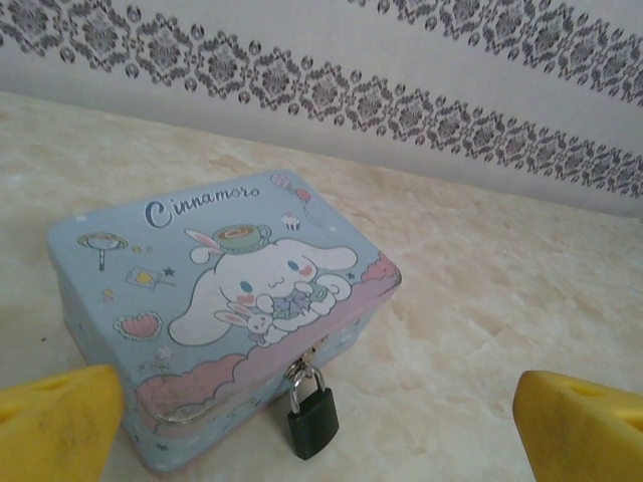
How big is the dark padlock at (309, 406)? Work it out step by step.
Real size ≈ 4.9 cm
Edge pixels: (302, 370), (319, 450)
Size in the image = sqrt((319 - 302)^2 + (450 - 370)^2) = 82 px
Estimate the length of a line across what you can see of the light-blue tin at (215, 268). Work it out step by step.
Real size ≈ 13.9 cm
Edge pixels: (173, 194), (285, 391)
Size in the image = sqrt((285 - 173)^2 + (391 - 194)^2) = 227 px
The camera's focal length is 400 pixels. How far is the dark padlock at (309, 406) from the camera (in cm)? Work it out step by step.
Depth = focal length * real size / size in the image = 400 * 4.9 / 82 = 23.9 cm
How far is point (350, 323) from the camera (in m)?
0.23
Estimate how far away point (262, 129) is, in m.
0.48
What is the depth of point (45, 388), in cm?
7.9
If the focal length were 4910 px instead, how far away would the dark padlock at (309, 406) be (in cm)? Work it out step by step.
Depth = focal length * real size / size in the image = 4910 * 4.9 / 82 = 293.4 cm
